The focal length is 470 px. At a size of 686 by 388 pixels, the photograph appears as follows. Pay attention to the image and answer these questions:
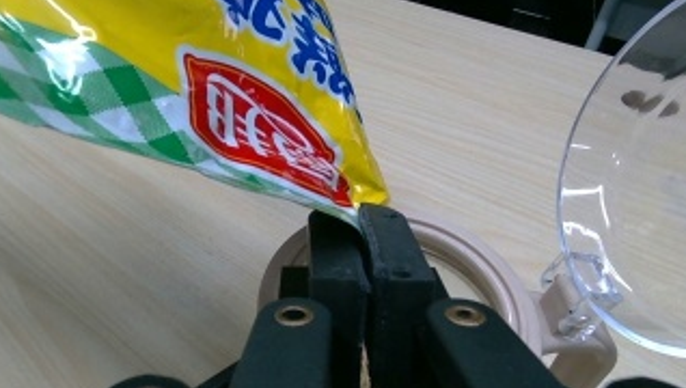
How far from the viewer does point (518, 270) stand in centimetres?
27.4

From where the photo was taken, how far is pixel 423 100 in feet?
1.365

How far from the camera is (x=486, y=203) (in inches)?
12.48

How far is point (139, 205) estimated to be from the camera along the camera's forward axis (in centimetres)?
28.7

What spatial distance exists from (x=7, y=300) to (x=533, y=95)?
0.428 m

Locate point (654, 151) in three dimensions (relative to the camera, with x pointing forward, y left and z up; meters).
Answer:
(0.132, -0.084, 0.011)

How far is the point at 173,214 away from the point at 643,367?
0.871 ft

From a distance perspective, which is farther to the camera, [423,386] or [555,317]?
[555,317]

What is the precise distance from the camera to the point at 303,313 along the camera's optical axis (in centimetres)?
7.1

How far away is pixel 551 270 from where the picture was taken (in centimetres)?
13.8

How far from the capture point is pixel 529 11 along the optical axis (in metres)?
1.975

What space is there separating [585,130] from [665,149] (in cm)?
2.0

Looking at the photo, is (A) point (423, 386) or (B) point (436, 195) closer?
(A) point (423, 386)

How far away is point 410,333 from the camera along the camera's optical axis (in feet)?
0.253

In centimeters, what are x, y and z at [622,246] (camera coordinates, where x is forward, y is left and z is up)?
(13.1, -7.5, -1.4)

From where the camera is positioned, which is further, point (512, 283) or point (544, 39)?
point (544, 39)

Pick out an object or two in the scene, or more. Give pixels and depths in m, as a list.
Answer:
- beige round container (490, 276): 0.145 m

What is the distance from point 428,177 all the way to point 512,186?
0.190 feet
